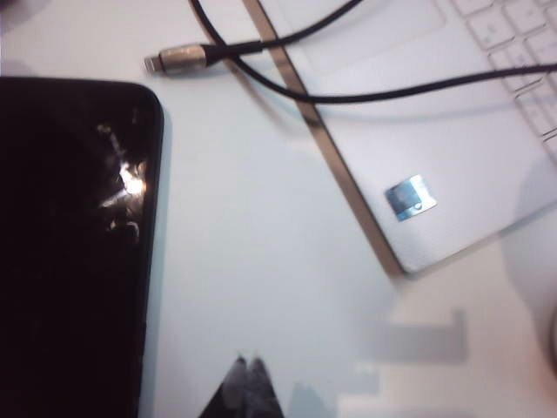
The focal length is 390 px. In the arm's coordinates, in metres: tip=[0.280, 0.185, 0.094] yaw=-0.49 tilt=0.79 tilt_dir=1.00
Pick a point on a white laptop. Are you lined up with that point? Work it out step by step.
White laptop: at (418, 148)
Spot straight below the gripper: (249, 339)
Gap right in the picture: about 0.069 m
Gap up in the picture: about 0.080 m
Picture right, in the arm's axes = (cos(yaw), sin(yaw)) = (cos(-0.49), sin(-0.49)) = (0.882, -0.471)
Picture up, in the arm's axes = (-sin(yaw), cos(yaw)) = (0.471, 0.882)
Move = gap right * picture right + gap up * picture up = 0.069 * (0.882, -0.471) + 0.080 * (0.471, 0.882) = (0.099, 0.038) m
Target = tip + move = (0.280, 0.185) + (0.099, 0.038) = (0.379, 0.223) m
Distance to move = sqrt(0.099^2 + 0.038^2) = 0.106 m
Lined up (within 0.02 m)? 0.106 >= 0.02, so no
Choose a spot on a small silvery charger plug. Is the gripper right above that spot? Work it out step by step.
Small silvery charger plug: at (176, 60)
Spot straight below the gripper: (249, 339)
Gap right in the picture: about -0.036 m
Gap up in the picture: about 0.114 m
Picture right, in the arm's axes = (cos(yaw), sin(yaw)) = (cos(-0.49), sin(-0.49)) = (0.882, -0.471)
Picture up, in the arm's axes = (-sin(yaw), cos(yaw)) = (0.471, 0.882)
Move = gap right * picture right + gap up * picture up = -0.036 * (0.882, -0.471) + 0.114 * (0.471, 0.882) = (0.022, 0.118) m
Target = tip + move = (0.280, 0.185) + (0.022, 0.118) = (0.302, 0.303) m
Distance to move = sqrt(0.022^2 + 0.118^2) = 0.120 m
Lined up (within 0.02 m)? 0.120 >= 0.02, so no
